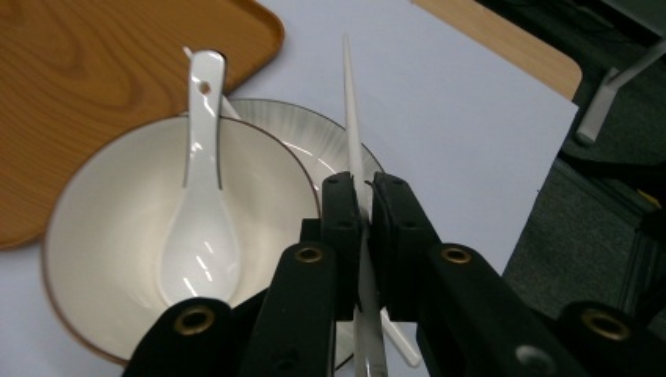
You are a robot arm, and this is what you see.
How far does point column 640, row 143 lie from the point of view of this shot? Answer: Approximately 131.4cm.
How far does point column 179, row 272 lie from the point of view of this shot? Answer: Approximately 17.7cm.
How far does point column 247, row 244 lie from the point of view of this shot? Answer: Approximately 20.2cm.
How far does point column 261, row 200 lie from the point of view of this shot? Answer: Approximately 20.2cm.
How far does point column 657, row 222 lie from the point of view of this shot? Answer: Approximately 111.1cm.
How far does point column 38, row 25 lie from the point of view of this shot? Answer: Approximately 26.3cm.
